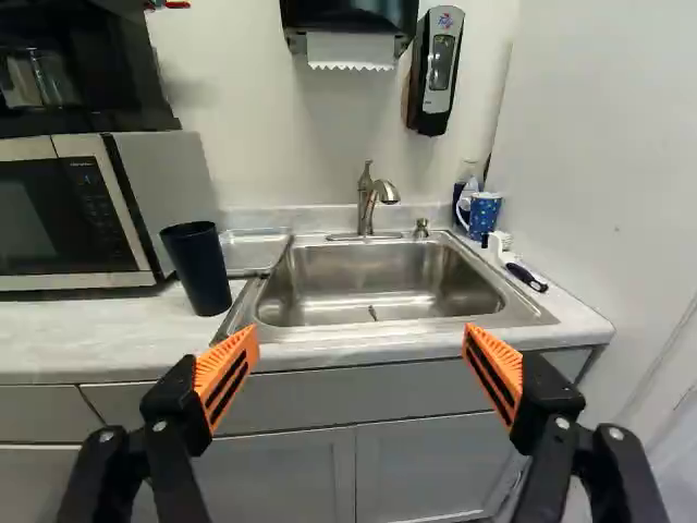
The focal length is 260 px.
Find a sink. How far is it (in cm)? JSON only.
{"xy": [376, 286], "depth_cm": 90.3}
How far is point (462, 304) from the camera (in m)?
0.746
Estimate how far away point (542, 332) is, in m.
0.469
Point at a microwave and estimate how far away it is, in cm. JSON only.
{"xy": [101, 208], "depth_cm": 47.7}
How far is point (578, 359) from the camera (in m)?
0.510
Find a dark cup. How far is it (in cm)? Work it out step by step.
Location: (198, 271)
Endpoints: (184, 223), (220, 313)
Apparent span = √((220 - 184)² + (313 - 223)²) = 97 px
Physical span ≈ 18.7 cm
Distance from the camera = focal length · physical span / apparent span = 260 · 18.7 / 97 = 50.1 cm
